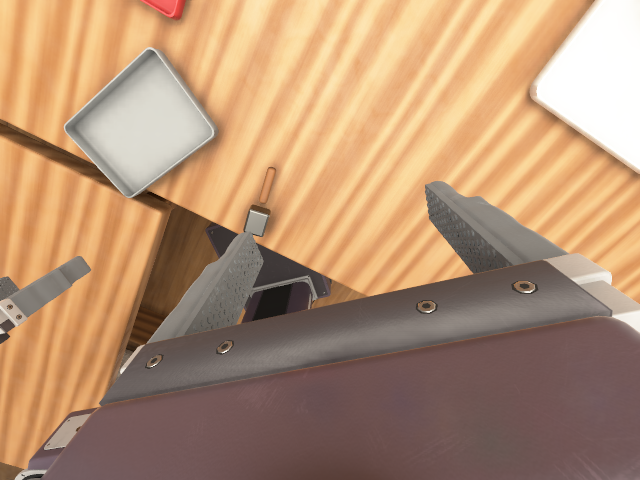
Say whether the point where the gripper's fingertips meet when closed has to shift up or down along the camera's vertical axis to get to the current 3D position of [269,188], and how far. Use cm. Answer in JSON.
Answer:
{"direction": "up", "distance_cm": 8.5}

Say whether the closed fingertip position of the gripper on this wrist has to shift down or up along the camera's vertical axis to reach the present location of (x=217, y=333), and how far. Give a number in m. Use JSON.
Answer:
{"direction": "down", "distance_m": 0.035}

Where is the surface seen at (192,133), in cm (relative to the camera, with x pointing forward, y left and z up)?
(50.8, 22.3, 18.6)

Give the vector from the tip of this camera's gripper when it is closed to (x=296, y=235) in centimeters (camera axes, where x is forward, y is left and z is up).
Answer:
(40.3, 5.9, 0.0)

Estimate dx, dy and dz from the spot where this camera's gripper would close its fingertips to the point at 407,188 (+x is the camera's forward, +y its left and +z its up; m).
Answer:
(0.352, -0.150, 0.086)

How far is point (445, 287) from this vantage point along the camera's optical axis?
0.229 feet

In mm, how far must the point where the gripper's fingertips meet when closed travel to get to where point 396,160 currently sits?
378

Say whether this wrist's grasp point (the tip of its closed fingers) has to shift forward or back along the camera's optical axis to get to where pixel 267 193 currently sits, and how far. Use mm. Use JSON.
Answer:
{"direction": "forward", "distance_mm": 350}

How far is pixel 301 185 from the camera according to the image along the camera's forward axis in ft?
1.782

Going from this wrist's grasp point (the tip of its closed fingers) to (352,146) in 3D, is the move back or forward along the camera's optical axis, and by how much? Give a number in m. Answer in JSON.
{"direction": "forward", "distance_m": 0.324}

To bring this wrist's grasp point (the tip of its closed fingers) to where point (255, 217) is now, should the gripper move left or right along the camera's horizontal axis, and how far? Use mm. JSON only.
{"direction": "left", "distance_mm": 130}

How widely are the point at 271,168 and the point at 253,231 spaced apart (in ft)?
0.398

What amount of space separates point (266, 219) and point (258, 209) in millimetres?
24

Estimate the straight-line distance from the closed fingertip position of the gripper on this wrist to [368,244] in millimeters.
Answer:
414

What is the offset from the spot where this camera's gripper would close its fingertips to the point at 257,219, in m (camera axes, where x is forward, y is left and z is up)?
(0.352, 0.127, 0.029)

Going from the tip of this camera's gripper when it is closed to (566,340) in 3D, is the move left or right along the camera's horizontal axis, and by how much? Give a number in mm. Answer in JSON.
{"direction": "right", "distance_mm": 29}

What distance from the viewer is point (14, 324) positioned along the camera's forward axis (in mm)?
291

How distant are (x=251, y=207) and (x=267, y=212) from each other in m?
0.030

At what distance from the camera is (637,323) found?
6.3cm

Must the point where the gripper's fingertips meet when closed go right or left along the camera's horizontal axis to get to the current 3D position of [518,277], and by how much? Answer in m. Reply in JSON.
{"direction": "right", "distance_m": 0.033}
